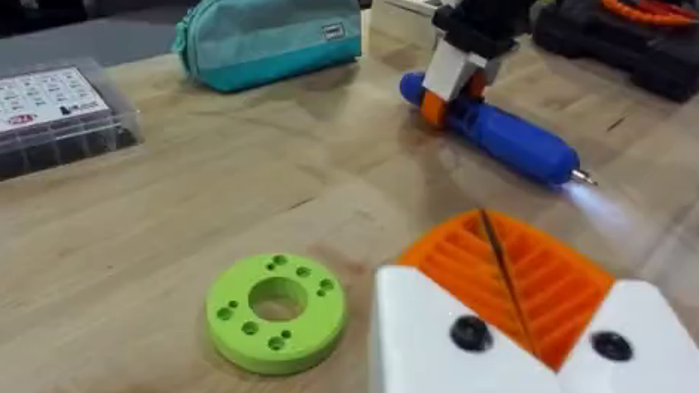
A string stretched from the surface at (292, 352) to the surface at (45, 155) would measure 29 cm.
Looking through the camera, the surface at (261, 386) is about 31 cm away.
Between the surface at (194, 198) and the surface at (320, 369), the one that lies farther from the camera is the surface at (194, 198).
